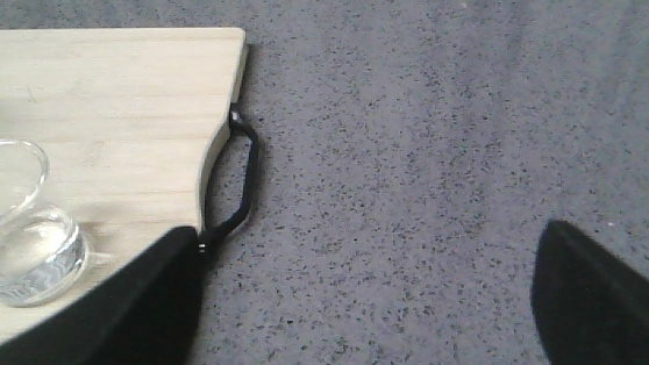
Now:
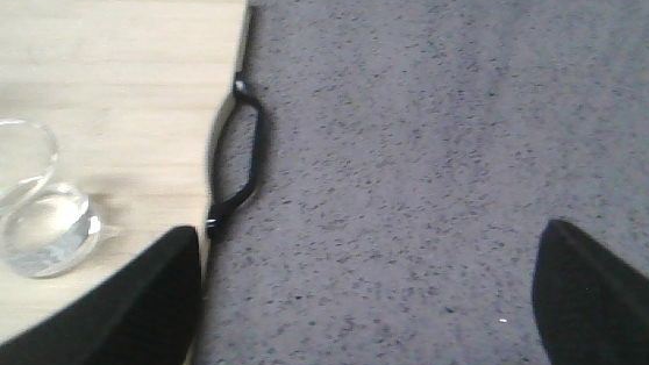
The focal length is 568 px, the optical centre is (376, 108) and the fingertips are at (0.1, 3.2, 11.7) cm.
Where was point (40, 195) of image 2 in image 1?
[29, 222]
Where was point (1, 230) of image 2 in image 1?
out of view
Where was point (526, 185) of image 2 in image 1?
[521, 203]
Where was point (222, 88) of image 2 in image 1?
[217, 118]
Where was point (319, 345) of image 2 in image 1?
out of view
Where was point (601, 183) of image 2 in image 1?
[597, 198]
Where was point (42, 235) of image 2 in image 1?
[28, 261]
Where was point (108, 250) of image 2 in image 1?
[96, 277]
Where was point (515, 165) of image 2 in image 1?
[510, 184]
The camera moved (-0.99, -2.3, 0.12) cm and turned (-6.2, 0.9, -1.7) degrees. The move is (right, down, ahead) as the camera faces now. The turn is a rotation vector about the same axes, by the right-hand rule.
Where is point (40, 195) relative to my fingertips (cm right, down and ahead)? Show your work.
Same point in image 1: (29, 222)
Lens distortion: small
Without the rotation = (29, 222) rotated by (6.2, -0.9, 1.7) degrees = (20, 150)
Parallax in y = 150 - 195 = -45 px
Pixels from centre = 150 - 108 = 42 px
Depth = (focal length * move down - pixels from centre * move ahead) / parallax = (568 * (-2.3) - 42 * 0.12) / (-45) = (-1306.4 - 5.04) / (-45) = -1311.44 / (-45) = 29.1 cm
Right of the camera: about -17.0 cm
Down from the camera: about 4.4 cm
Offset = (right, down, depth) - fingertips = (-17.0, 4.4, 29.1) - (0.1, 3.2, 11.7) = (-17.1, 1.2, 17.4) cm
Between the fingers? no
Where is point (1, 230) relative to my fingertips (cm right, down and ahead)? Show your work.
Same point in image 1: out of view, so can't triangulate
Depth: about 26.7 cm
Right of the camera: about -17.4 cm
Down from the camera: about 5.7 cm
Offset = (right, down, depth) - fingertips = (-17.4, 5.7, 26.7) - (0.1, 3.2, 11.7) = (-17.5, 2.5, 15.0) cm
Between the fingers? no
